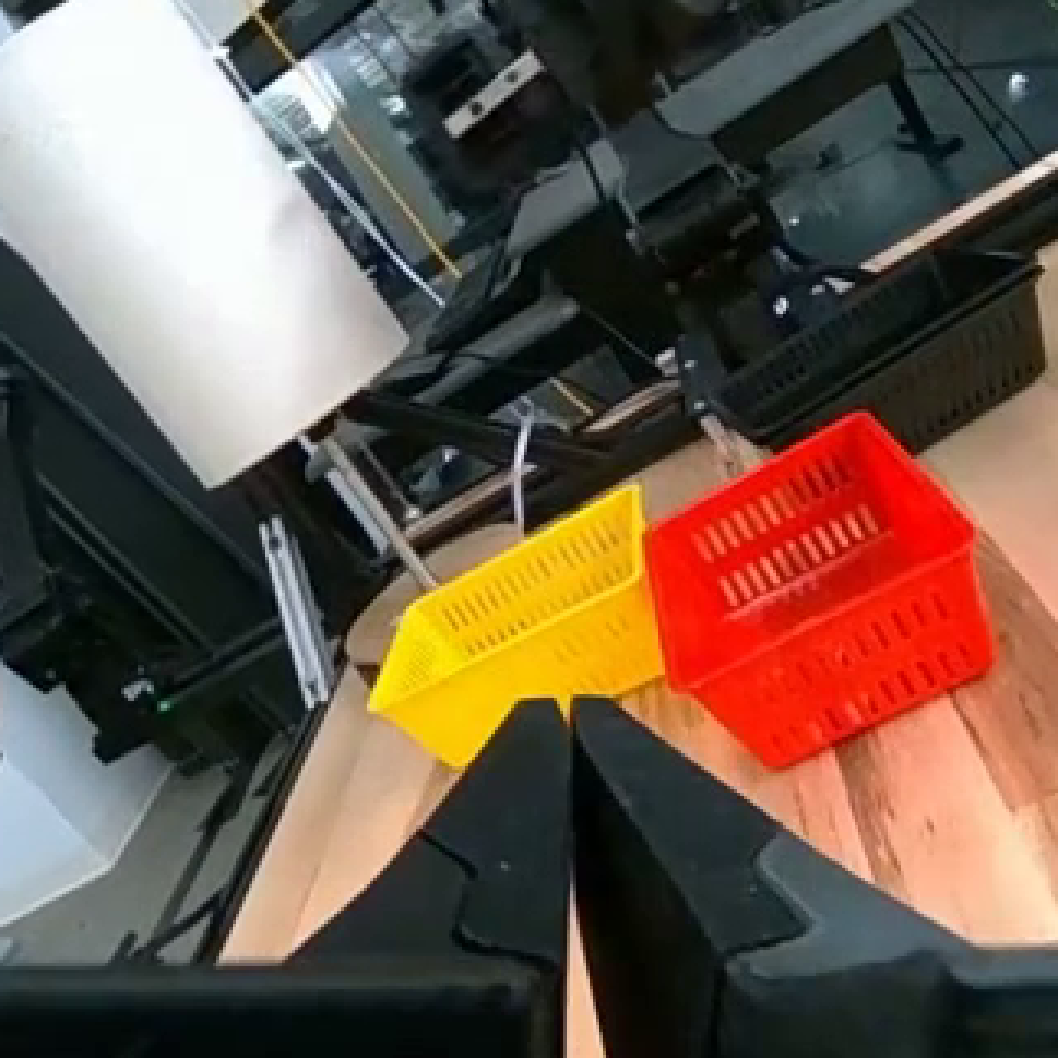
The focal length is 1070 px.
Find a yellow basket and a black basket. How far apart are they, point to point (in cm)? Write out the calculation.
Yellow basket: pixel (483, 660), depth ≈ 49.2 cm
Black basket: pixel (925, 355), depth ≈ 50.4 cm
Difference in the image plane ≈ 25.3 cm
Depth difference = 50.4 − 49.2 = 1.2 cm
Distance = √(difference in the image plane² + depth difference²) = √(25.3² + 1.2²) = 25.3 cm
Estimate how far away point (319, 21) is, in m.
3.693
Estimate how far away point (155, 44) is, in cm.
55.1
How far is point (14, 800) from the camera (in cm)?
323.3
